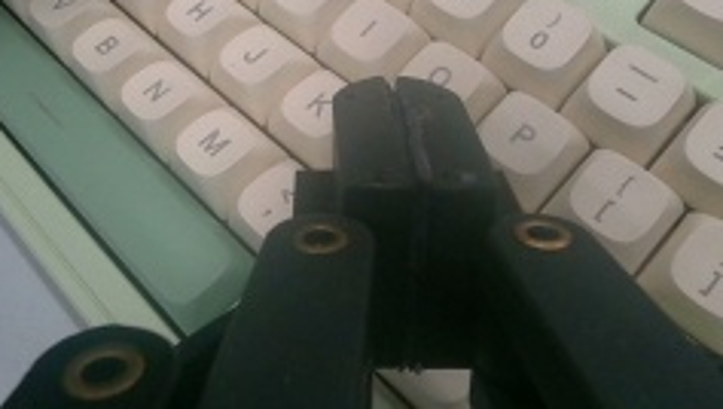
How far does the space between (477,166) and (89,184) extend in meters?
0.081

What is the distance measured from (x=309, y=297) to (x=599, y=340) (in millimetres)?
26

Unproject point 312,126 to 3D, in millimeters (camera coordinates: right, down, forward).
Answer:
(-9, -15, 124)

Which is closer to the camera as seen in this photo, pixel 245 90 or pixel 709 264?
pixel 709 264

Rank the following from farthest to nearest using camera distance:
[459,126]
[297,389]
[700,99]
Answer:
[700,99] → [459,126] → [297,389]

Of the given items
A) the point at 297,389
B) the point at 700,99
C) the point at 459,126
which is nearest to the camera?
the point at 297,389

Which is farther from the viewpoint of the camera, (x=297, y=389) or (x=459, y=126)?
(x=459, y=126)

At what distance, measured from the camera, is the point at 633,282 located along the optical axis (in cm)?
6.6

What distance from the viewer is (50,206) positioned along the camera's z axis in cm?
12.9

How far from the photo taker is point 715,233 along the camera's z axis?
105 millimetres

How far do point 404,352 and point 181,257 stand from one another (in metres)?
0.051

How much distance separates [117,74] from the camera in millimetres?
134

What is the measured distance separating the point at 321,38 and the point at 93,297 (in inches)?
2.62

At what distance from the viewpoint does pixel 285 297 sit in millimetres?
64

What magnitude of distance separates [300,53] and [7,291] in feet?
0.280

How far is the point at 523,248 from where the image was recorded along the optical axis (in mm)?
71

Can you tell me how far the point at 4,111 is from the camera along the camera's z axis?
0.137 metres

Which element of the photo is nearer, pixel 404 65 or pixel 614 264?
pixel 614 264

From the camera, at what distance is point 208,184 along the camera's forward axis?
122 mm

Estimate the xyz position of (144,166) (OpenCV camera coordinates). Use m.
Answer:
(-0.042, -0.007, 0.127)

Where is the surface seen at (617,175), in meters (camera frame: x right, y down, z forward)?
(0.043, -0.005, 0.112)

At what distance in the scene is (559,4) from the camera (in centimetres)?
12.3

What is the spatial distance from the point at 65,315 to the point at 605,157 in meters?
0.115
